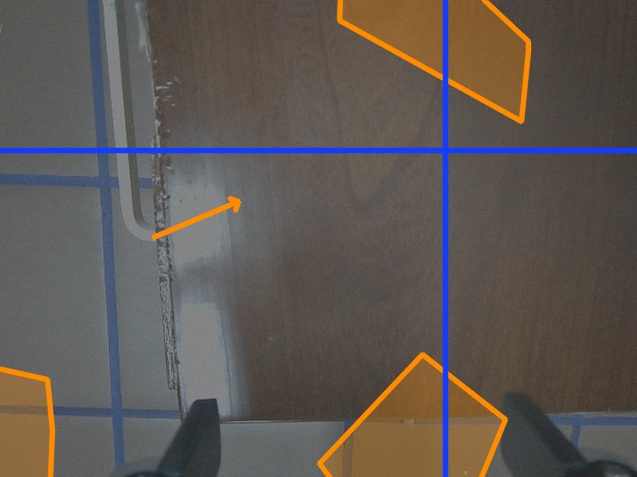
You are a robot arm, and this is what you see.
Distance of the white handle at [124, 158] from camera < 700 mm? Yep.
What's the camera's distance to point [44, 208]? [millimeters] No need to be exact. 436 mm.
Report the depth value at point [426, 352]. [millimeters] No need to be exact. 242 mm.
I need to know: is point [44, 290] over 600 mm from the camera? Nope.
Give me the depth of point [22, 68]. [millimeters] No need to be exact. 413 mm.
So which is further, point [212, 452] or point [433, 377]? Point [433, 377].
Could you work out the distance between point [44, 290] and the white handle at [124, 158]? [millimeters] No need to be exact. 252 mm.
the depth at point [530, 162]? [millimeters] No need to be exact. 224 mm.
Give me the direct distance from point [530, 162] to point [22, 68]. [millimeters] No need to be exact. 432 mm.
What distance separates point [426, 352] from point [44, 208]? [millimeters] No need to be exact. 383 mm.
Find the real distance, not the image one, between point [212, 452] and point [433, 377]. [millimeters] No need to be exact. 142 mm.
